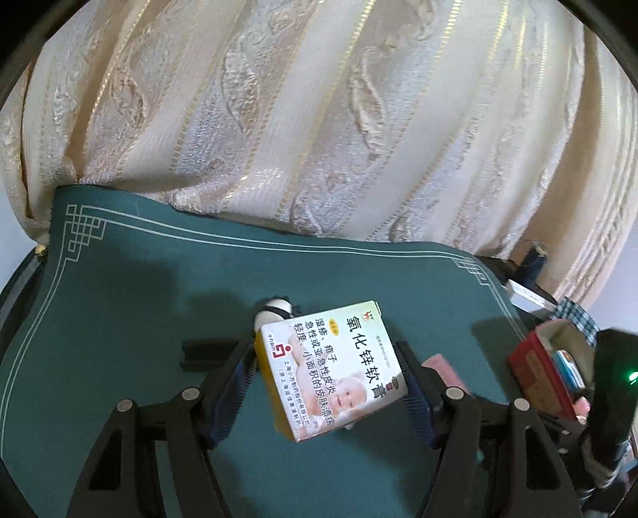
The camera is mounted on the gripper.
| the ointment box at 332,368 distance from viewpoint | 3.5 inches. |
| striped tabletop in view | No. |
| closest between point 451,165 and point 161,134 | Point 161,134. |
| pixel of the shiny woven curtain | 319,120 |
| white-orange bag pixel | Not in the image. |
